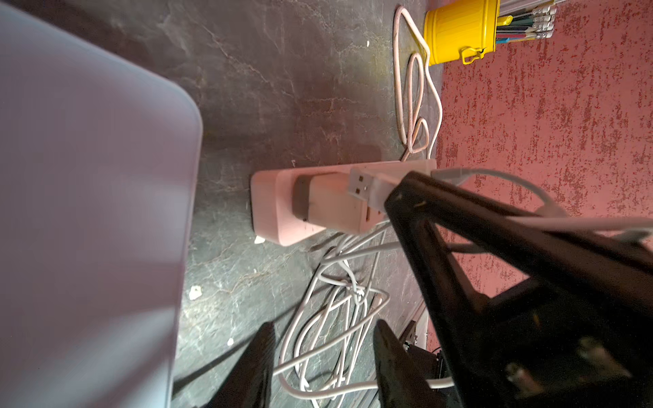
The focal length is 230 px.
As seen in the photo, which lies farther from the camera: the surface at (332, 61) or the surface at (563, 254)?
the surface at (332, 61)
What's the camera depth reading for the surface at (78, 383)?
7 centimeters
Check which of the surface at (540, 378) and the surface at (245, 340) is farther from the camera.
the surface at (245, 340)
What's the camera depth reading for the surface at (589, 37)?
52 centimeters
Estimate how far from the lens the surface at (320, 135) is.
21 centimeters
What's the 3D distance the surface at (78, 383) to the surface at (589, 37)?
91 centimeters
How long would a straight line from the surface at (245, 340) to the surface at (563, 254) be?
17 centimeters
